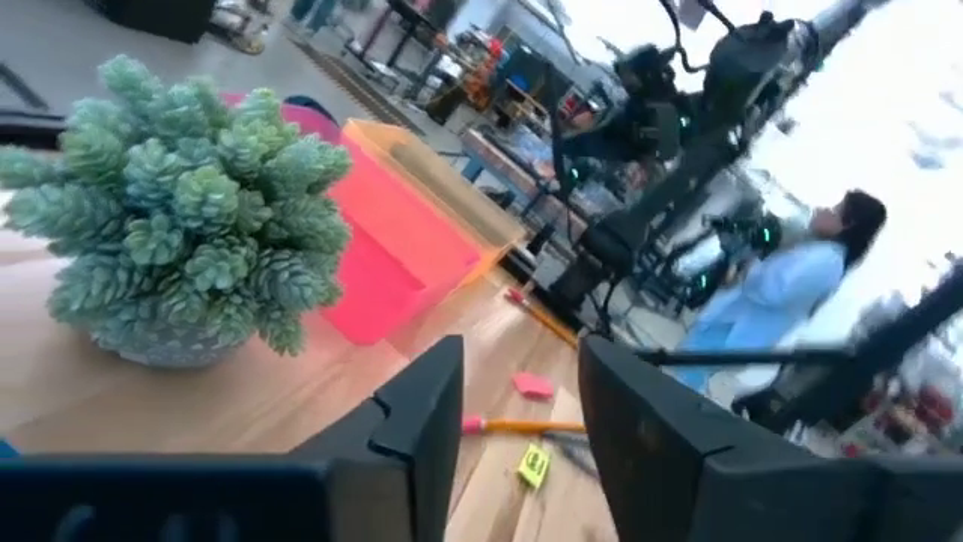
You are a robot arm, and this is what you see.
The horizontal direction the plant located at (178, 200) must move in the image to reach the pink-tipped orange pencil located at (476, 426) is right.
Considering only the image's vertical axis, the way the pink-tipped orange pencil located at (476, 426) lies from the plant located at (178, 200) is down.
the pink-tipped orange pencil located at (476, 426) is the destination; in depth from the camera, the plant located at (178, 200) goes farther
